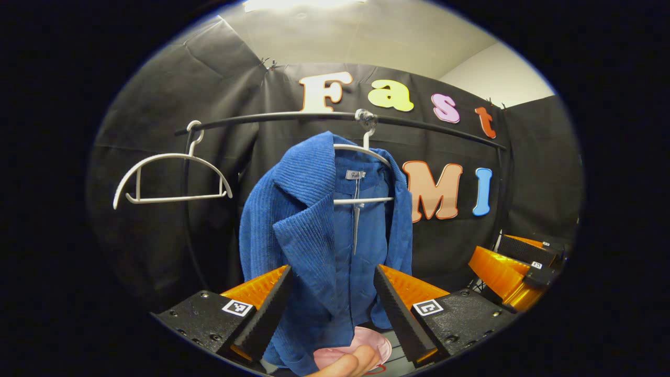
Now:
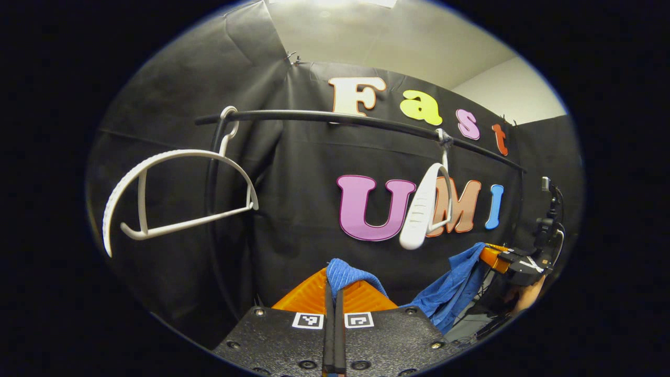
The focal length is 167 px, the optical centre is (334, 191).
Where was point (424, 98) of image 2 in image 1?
[394, 86]
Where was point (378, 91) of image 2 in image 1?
[345, 85]
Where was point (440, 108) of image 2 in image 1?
[412, 94]
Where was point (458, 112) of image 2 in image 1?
[434, 97]
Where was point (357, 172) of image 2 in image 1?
hidden
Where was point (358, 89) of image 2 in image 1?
[326, 85]
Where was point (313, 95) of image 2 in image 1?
[286, 95]
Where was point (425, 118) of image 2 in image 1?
[394, 105]
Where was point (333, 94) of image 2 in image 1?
[303, 93]
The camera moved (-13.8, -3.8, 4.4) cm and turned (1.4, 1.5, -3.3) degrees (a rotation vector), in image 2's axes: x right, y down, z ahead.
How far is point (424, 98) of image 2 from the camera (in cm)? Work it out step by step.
Match in image 1: (394, 86)
Lens distortion: too large to triangulate
Depth by eye ≈ 65.9 cm
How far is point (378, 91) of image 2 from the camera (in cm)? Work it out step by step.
Match in image 1: (345, 85)
Lens distortion: too large to triangulate
Depth by eye ≈ 65.3 cm
